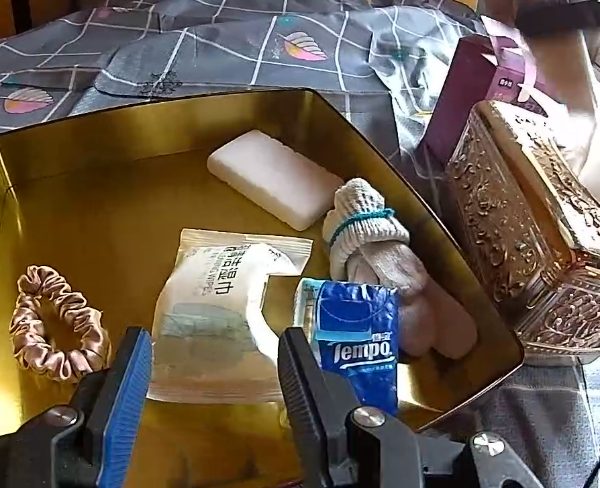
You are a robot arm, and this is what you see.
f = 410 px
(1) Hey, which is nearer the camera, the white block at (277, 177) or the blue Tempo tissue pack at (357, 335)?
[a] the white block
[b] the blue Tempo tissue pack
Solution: b
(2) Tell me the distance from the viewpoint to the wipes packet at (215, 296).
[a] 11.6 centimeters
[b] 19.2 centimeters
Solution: b
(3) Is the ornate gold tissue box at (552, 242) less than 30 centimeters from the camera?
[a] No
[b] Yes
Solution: b
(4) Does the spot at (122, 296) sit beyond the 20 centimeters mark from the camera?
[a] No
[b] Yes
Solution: b
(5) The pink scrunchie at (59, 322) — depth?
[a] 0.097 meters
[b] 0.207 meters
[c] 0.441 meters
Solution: b
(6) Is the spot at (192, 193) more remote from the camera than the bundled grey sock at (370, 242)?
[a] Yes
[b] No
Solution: a
